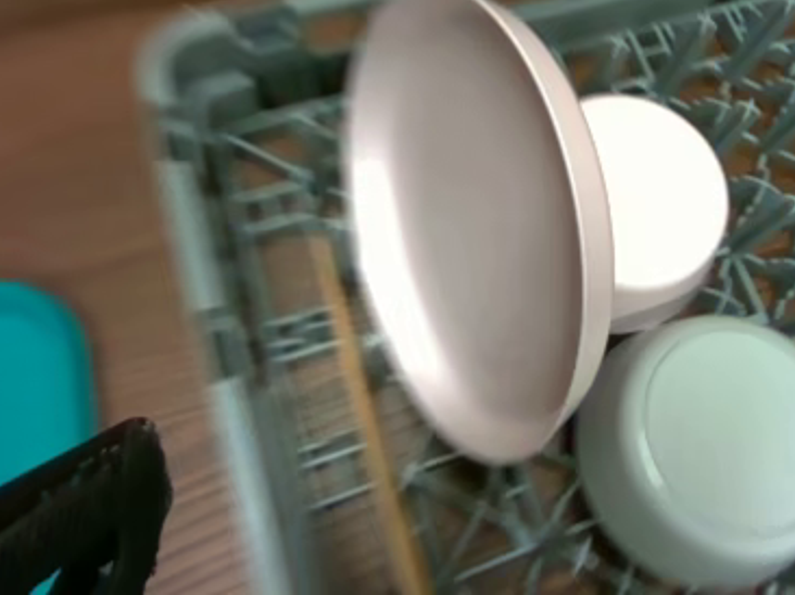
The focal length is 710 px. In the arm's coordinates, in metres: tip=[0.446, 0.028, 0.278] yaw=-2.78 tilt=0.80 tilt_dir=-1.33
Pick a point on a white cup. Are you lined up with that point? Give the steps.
White cup: pixel (711, 439)
Where the gripper would land, going straight down: (430, 469)
Offset right in the picture: about 0.108 m
Offset up in the picture: about 0.012 m
Picture right, in the arm's axes = (cos(yaw), sin(yaw)) = (cos(-2.78), sin(-2.78)) = (-0.935, -0.354)
Picture up, in the arm's axes = (-sin(yaw), cos(yaw)) = (0.354, -0.935)
Move = offset right * picture right + offset up * picture up = 0.108 * (-0.935, -0.354) + 0.012 * (0.354, -0.935) = (-0.097, -0.049) m
New position = tip + move = (0.446, 0.028) + (-0.097, -0.049) = (0.349, -0.021) m
Distance to move = sqrt((-0.097)^2 + (-0.049)^2) = 0.109 m
Lined up (within 0.02 m)? 0.109 >= 0.02, so no
